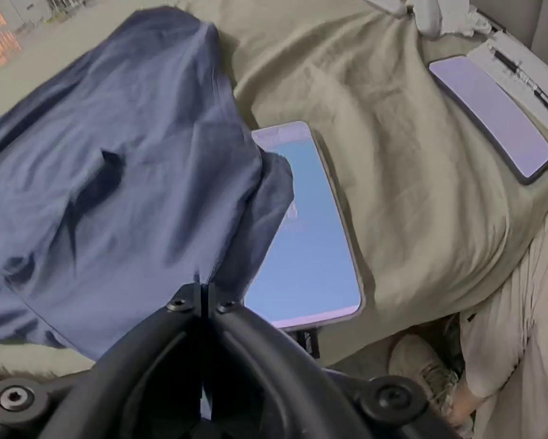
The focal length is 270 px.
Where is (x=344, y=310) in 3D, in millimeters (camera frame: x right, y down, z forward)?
(42, 53, 151)

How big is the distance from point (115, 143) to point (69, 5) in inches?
244.08

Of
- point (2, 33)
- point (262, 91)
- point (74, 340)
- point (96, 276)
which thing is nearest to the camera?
point (74, 340)

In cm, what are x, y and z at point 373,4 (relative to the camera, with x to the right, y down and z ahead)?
(18.4, -32.3, 32.7)

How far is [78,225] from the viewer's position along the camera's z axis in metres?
0.19

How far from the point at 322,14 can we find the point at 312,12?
20mm

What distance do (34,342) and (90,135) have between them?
9.11 inches

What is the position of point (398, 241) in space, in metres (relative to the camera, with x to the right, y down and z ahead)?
(0.084, 0.017, 0.173)

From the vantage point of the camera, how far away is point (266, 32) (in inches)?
12.05

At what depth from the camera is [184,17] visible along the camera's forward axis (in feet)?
1.09

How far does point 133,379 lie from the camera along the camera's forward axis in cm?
5.5

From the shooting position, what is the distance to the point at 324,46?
0.900 ft

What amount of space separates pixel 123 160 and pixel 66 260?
0.348 feet

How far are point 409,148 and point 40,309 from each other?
32.4cm

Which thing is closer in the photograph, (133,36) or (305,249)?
(305,249)

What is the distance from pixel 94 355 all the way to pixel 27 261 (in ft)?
0.38

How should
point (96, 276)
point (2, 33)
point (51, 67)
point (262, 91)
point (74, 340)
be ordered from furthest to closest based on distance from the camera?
point (2, 33), point (51, 67), point (262, 91), point (96, 276), point (74, 340)

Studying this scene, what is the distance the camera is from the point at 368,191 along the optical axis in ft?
0.62

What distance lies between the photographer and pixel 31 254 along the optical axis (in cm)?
17.2

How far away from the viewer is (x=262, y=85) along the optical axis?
0.25 metres

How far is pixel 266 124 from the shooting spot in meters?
0.23

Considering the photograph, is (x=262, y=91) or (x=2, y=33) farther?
(x=2, y=33)

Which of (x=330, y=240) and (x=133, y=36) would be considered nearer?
(x=330, y=240)
